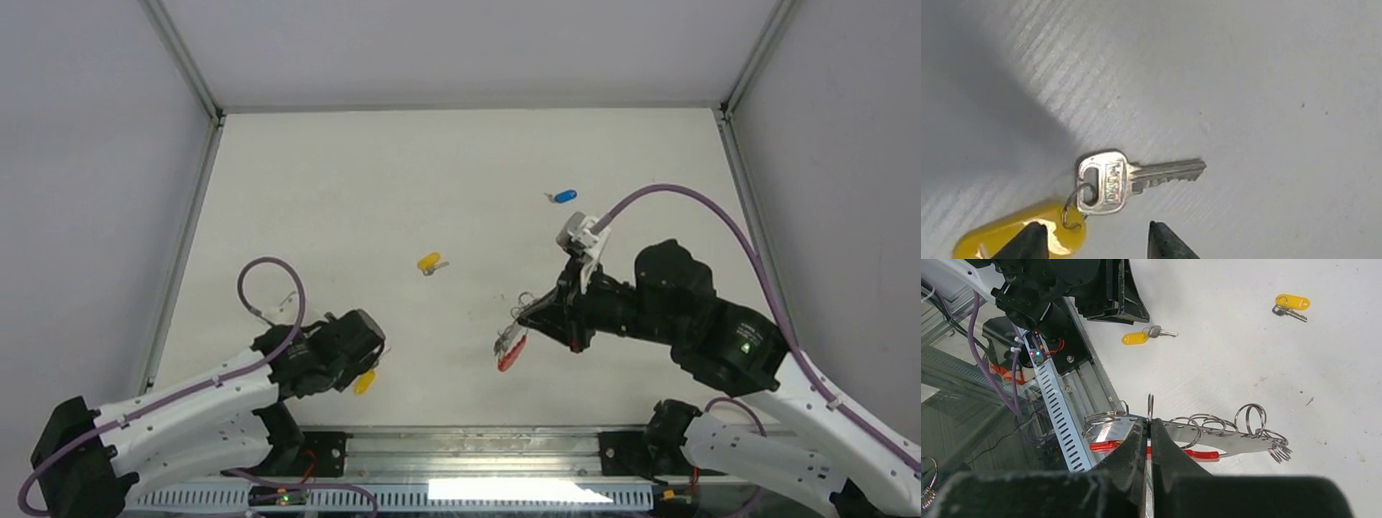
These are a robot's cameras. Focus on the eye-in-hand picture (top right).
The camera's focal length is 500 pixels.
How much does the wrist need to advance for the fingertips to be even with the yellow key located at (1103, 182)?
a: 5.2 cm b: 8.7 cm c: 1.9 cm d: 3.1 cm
d
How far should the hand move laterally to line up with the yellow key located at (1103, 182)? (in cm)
0.1 cm to the right
